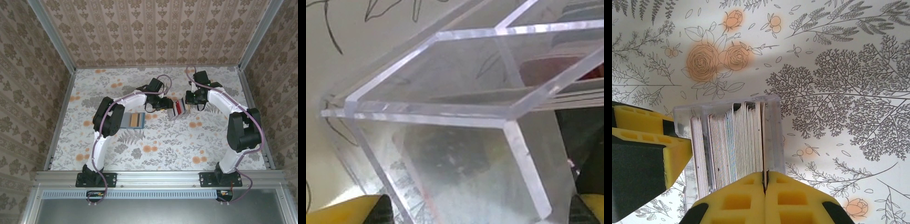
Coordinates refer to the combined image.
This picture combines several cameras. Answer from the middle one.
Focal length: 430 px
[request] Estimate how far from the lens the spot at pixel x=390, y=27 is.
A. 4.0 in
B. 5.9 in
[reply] A. 4.0 in
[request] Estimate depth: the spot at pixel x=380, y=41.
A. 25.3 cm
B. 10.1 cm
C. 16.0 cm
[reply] B. 10.1 cm
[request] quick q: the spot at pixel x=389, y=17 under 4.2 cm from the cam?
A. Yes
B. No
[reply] B. No
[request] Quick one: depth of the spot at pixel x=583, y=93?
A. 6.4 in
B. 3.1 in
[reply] B. 3.1 in
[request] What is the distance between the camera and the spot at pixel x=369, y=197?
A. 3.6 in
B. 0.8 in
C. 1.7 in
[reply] A. 3.6 in
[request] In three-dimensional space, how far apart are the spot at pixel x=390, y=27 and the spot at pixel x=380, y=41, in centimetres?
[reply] 0.4 cm
